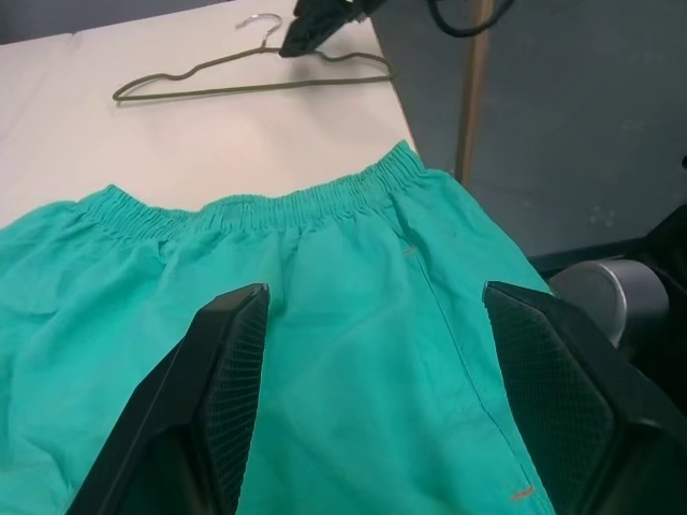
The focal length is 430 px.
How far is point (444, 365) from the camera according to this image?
19.3cm

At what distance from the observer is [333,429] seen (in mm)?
177

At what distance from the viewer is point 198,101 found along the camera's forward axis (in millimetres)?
402

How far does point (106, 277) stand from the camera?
9.87 inches

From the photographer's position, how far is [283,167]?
319mm

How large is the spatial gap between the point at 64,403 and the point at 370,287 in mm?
163

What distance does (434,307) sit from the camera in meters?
0.215

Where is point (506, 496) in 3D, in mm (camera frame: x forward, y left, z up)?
(146, -56, -83)

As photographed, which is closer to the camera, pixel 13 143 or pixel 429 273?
pixel 429 273

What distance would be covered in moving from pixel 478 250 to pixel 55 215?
0.277 metres

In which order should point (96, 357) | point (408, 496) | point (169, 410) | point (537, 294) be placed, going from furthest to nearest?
1. point (96, 357)
2. point (408, 496)
3. point (537, 294)
4. point (169, 410)

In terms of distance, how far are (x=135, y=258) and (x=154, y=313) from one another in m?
0.049

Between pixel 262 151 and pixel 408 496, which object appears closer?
pixel 408 496

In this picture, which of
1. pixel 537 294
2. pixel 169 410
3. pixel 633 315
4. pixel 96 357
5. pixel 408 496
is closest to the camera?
pixel 169 410

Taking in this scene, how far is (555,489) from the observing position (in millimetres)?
73

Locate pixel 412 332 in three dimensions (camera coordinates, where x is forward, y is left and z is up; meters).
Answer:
(0.202, -0.032, -0.034)

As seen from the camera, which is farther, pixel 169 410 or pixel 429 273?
pixel 429 273

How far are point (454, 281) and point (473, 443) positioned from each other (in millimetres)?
78

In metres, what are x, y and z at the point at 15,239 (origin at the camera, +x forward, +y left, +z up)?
(0.280, 0.221, 0.014)

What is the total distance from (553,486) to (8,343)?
28.0 centimetres

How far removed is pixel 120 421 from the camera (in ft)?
0.203

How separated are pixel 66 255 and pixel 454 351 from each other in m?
0.246

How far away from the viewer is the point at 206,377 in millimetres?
66
